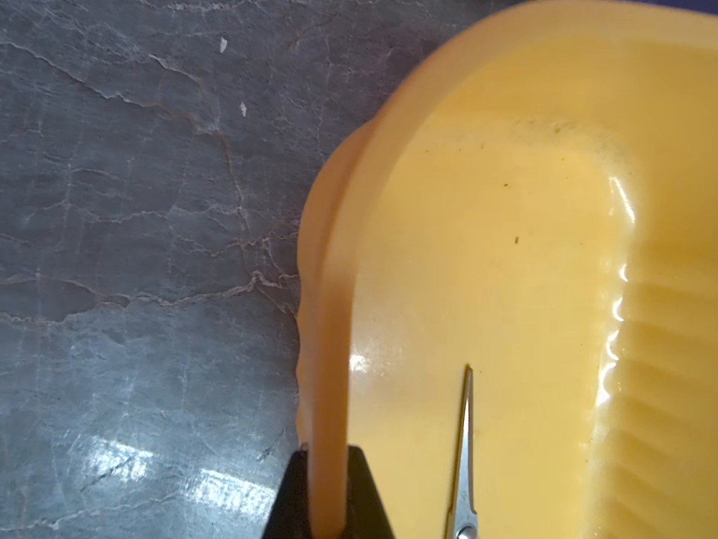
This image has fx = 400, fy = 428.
Ranking the point at 430,350 and the point at 264,68 by depth, the farther comes out as the point at 264,68.
In terms of distance to the camera, between the point at 569,438 and the point at 697,149 the larger belongs to the point at 569,438.
Of the point at 142,197 and the point at 343,405, the camera is farther from the point at 142,197.
distance from the point at 430,350 to the point at 142,197 is roughly 13.5 centimeters
